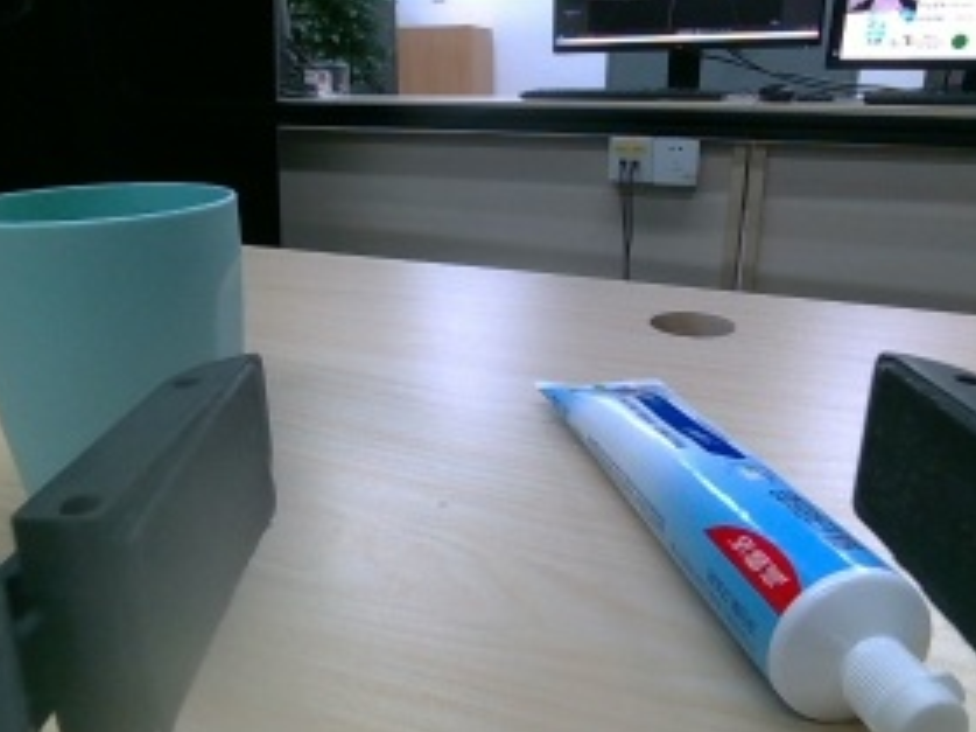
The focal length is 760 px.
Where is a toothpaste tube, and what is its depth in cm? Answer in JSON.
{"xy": [823, 611], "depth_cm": 15.7}
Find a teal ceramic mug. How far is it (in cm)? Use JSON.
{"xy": [96, 267], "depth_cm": 20.7}
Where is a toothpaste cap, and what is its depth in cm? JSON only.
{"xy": [904, 698], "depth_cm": 14.0}
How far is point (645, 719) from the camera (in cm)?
16.9
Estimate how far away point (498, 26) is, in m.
2.620
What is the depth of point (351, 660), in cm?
18.7
